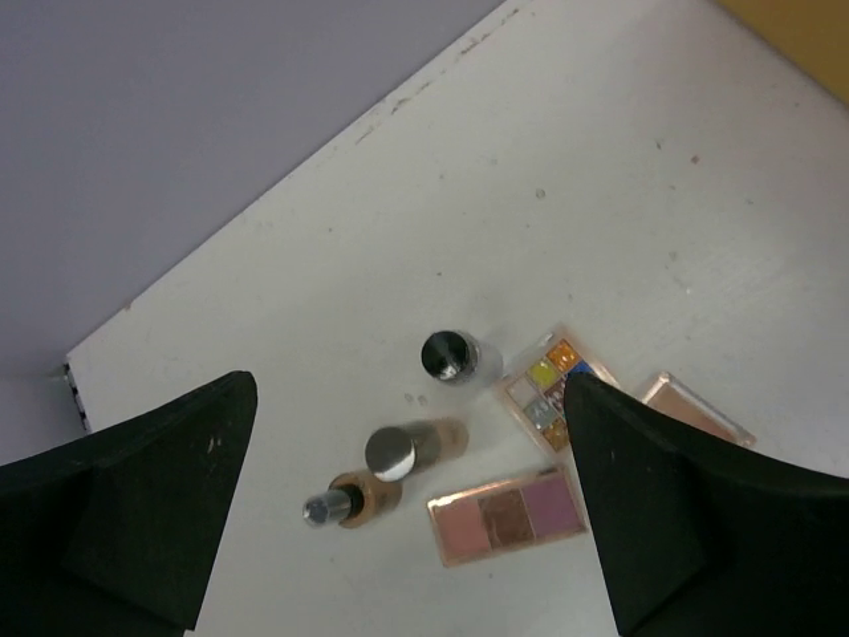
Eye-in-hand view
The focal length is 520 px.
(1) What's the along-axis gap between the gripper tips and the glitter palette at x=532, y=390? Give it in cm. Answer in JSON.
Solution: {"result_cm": 11.4}
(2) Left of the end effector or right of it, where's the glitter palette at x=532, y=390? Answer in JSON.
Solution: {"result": "right"}
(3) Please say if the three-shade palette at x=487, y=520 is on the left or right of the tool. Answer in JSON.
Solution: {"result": "right"}
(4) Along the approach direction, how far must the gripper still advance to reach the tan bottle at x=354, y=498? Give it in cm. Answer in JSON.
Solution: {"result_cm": 4.3}
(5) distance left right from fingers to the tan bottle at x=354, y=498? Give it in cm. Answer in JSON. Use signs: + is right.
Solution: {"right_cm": -4.1}
